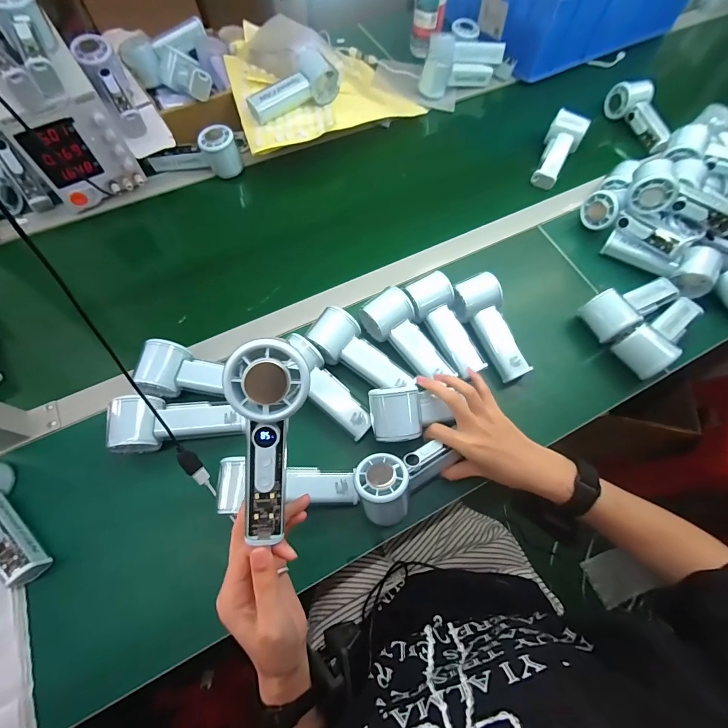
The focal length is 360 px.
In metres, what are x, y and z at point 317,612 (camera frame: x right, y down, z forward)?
(-0.073, 0.389, 0.570)

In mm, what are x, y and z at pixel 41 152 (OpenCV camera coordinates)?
(-453, -298, 511)

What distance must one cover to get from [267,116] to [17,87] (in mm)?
314

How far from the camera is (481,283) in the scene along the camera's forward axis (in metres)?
0.51

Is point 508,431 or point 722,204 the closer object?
point 508,431

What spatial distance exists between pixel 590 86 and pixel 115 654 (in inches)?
52.50

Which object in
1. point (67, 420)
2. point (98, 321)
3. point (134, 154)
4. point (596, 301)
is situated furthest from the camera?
point (98, 321)

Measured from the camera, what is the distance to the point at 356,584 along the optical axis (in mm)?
551

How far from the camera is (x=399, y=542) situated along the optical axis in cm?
57.1

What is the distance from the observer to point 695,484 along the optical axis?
32.46 inches

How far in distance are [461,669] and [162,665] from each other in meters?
0.37

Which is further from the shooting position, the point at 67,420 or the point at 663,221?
the point at 663,221

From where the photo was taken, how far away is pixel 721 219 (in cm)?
53.3

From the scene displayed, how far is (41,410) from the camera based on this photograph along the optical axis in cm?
46.6

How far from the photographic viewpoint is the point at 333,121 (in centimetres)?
60.8

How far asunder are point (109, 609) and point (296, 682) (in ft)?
0.93

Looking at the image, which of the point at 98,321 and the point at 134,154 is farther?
the point at 98,321

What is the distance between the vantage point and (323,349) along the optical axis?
459 millimetres

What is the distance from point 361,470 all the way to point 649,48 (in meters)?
1.21

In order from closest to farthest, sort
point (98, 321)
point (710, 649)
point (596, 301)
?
point (710, 649) → point (596, 301) → point (98, 321)

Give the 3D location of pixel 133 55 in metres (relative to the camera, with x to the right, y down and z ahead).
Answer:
(-0.412, -0.553, 0.653)

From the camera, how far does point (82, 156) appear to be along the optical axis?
538 mm

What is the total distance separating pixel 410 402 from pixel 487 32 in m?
0.93
